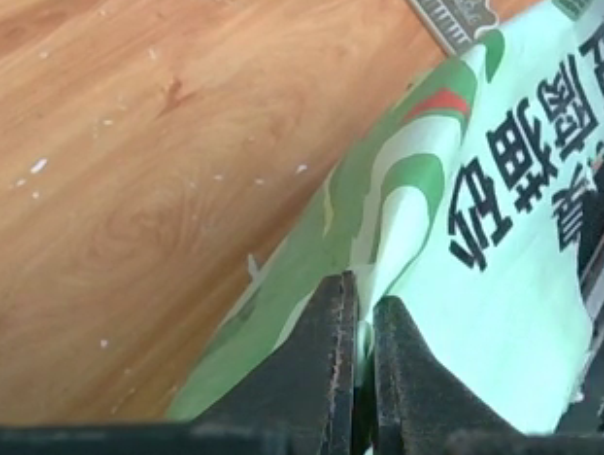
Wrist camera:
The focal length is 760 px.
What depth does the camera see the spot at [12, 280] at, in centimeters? Roughly 30.1 cm.
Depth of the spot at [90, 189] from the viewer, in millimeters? Roughly 329 mm from the viewpoint.
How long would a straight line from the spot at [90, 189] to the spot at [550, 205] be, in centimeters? Around 19.6 cm.
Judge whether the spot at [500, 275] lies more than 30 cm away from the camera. Nope
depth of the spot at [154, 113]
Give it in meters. Estimated at 0.358 m.
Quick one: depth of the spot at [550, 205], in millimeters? That's 220 mm.
